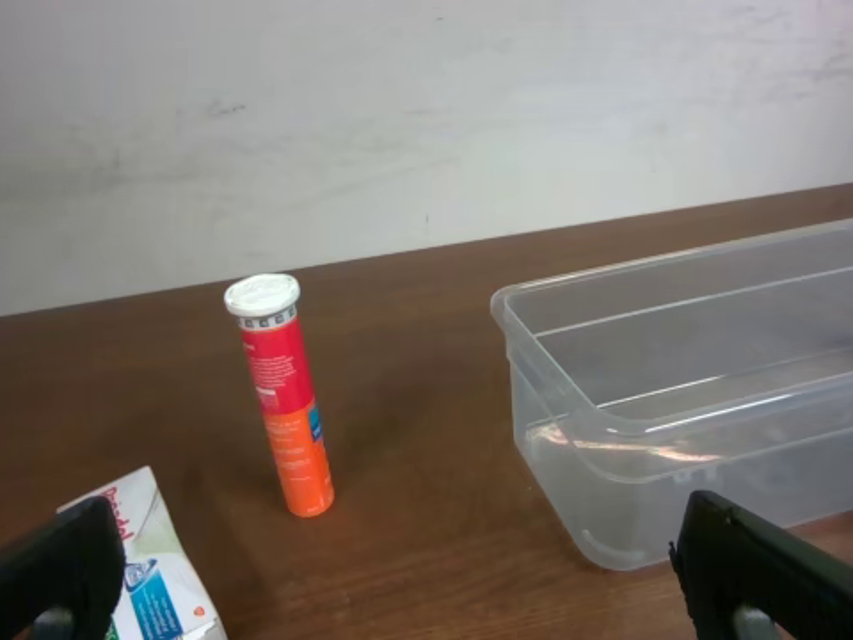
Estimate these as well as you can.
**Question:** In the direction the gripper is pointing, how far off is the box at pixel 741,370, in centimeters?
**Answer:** 26.9

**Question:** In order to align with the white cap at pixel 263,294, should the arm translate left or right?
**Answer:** left

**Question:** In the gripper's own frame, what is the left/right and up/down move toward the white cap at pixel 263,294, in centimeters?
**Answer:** left by 6.5, then down by 3.3

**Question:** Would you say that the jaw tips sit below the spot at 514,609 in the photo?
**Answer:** no

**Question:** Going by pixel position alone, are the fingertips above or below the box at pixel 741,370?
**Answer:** below

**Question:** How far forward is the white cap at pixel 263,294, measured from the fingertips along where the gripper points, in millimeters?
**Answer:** 174

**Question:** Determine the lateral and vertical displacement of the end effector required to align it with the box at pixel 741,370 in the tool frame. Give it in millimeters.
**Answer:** right by 231, then down by 131

